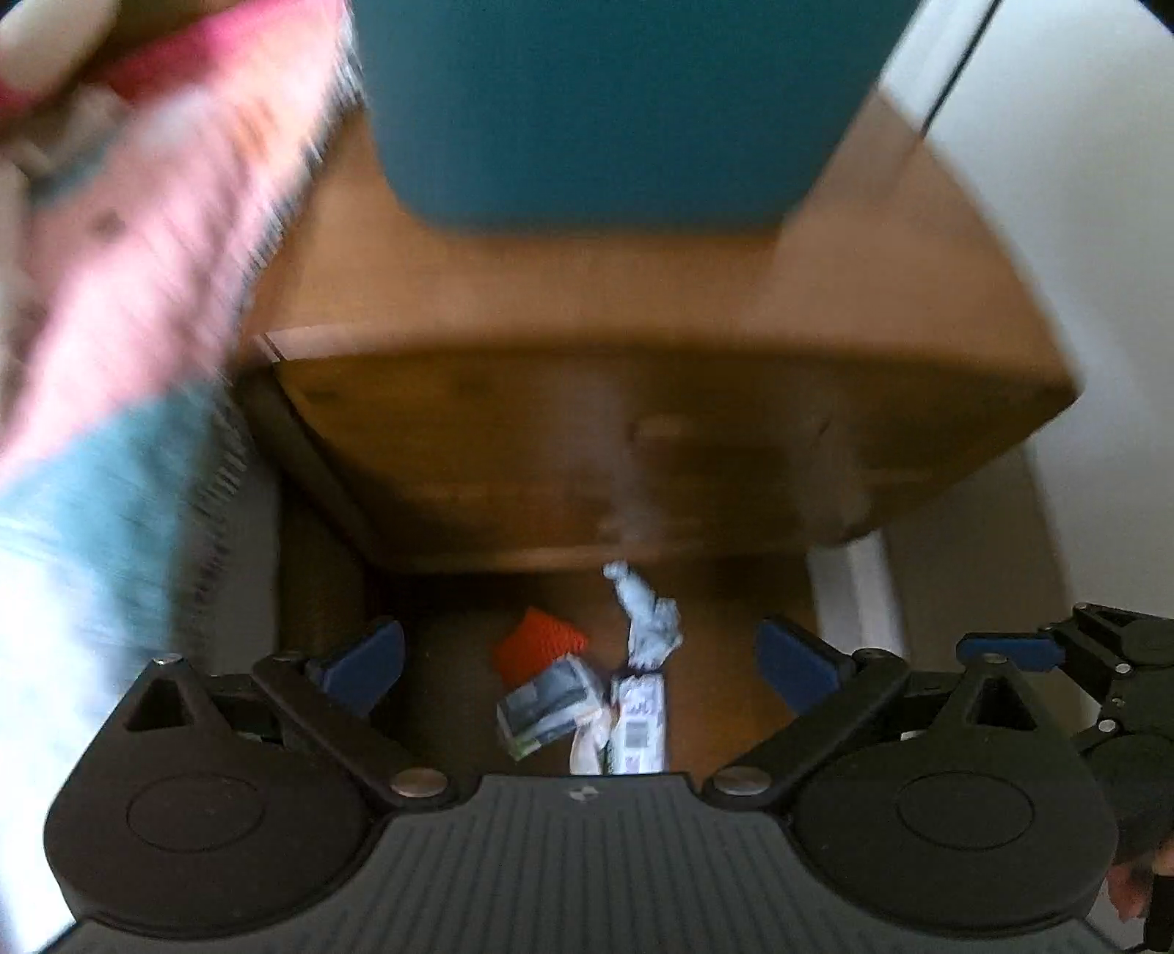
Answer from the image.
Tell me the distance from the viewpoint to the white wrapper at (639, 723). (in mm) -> Approximately 542 mm
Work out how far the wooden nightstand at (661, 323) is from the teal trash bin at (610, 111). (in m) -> Approximately 0.080 m
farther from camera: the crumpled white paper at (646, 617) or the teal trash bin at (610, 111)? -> The crumpled white paper
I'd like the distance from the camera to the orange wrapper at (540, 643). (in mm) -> Approximately 577 mm
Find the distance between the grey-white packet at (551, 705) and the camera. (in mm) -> Approximately 526 mm
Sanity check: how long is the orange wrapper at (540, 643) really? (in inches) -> Approximately 3.8 in
